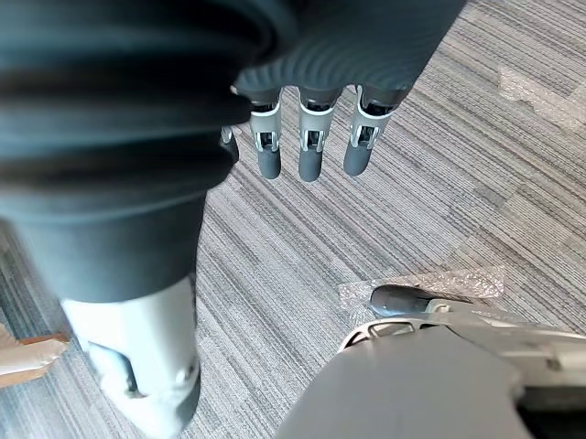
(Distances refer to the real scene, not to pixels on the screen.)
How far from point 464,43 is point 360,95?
0.646 m

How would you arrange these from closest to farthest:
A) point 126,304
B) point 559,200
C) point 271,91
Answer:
point 126,304, point 271,91, point 559,200

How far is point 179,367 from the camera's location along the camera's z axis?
0.077m

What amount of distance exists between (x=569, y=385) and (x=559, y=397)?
0.011 m

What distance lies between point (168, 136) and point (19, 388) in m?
1.164

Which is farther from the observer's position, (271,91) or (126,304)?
(271,91)

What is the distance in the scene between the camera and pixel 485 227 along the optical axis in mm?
511

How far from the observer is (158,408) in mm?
83

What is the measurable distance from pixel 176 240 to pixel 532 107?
0.704 metres

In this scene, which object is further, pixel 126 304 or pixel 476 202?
pixel 476 202

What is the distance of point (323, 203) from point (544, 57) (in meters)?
0.507

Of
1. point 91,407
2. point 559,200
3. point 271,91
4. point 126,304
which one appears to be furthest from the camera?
point 91,407

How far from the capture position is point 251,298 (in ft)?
2.065

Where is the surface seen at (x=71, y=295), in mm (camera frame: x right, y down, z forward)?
(-48, 15, 62)

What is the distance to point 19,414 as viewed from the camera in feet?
2.553

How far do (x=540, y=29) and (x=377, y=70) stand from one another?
0.746 meters

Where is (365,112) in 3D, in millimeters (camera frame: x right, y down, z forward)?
(38, -56, 132)

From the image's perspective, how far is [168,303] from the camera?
0.226 feet

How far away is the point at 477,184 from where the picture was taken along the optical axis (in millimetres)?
522

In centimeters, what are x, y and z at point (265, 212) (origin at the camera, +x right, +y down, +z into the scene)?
(-4.8, -4.1, 64.6)

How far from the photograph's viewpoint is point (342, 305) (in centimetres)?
56.8

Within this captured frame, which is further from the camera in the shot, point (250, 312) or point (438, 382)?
point (250, 312)

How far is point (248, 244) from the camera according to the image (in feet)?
2.124
